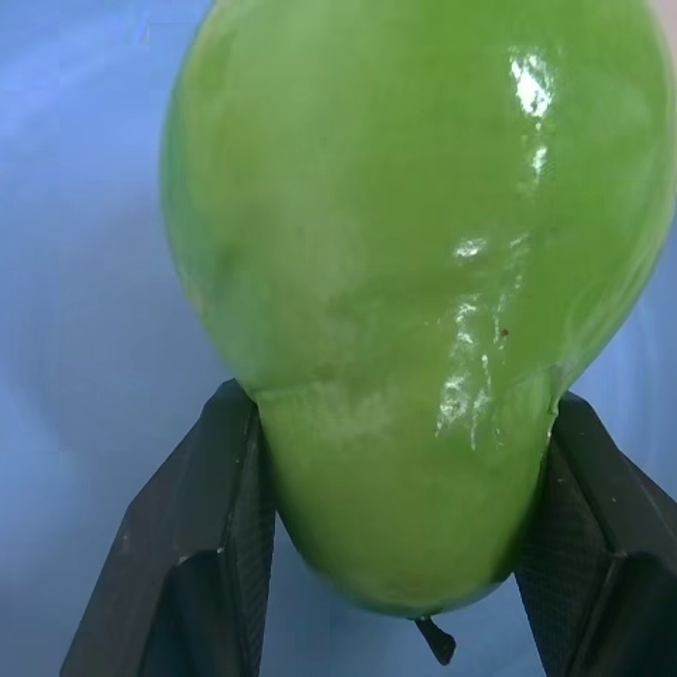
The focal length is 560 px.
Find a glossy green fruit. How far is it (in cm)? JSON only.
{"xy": [419, 191], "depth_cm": 5.9}
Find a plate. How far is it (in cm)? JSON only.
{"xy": [50, 360], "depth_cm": 10.7}
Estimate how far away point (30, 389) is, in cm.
10.4
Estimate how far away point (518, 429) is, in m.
0.066
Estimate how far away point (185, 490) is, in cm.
6.6
